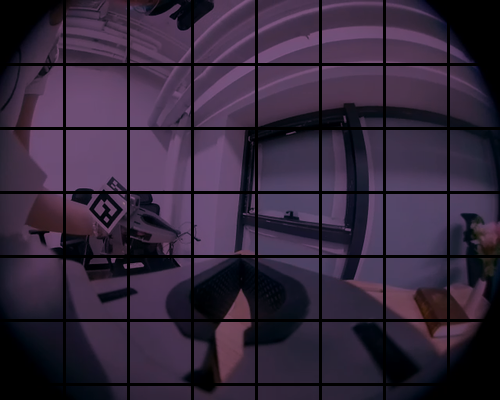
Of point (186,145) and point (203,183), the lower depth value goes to point (203,183).
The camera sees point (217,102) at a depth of 93.1 centimetres.
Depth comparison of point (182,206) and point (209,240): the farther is point (182,206).
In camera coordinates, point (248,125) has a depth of 101.6 centimetres.
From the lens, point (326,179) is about 72.9 centimetres away.
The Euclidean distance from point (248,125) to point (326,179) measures 84.0 centimetres.
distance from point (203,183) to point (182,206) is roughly 50.9 centimetres
